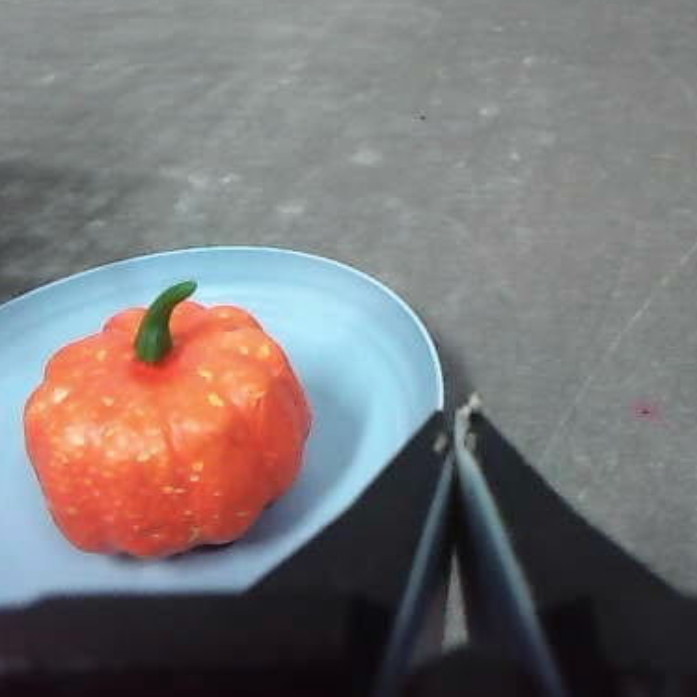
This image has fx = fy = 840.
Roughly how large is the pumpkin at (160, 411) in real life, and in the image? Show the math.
Actual size ≈ 7.8 cm
Edge pixels: (120, 314), (215, 543)
Size in pixels = sqrt((215 - 120)^2 + (543 - 314)^2) = 248 px
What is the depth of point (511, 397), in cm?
30.4
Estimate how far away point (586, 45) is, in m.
0.579
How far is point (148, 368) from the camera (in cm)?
24.3
